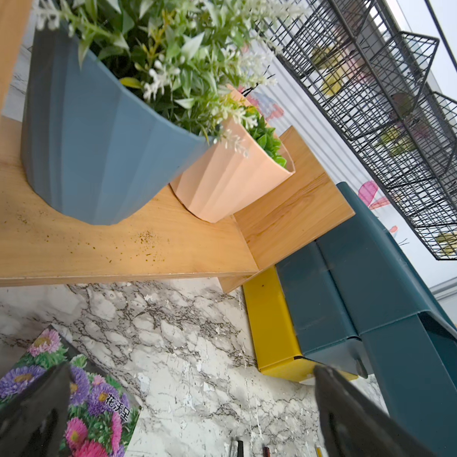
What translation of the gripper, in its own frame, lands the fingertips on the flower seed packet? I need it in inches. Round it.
3 to the left, 5 down, 3 forward
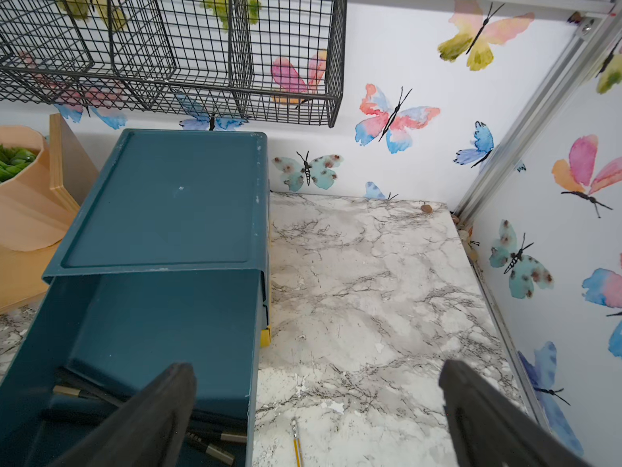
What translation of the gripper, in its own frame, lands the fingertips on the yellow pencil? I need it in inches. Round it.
1 to the left, 12 down, 5 forward
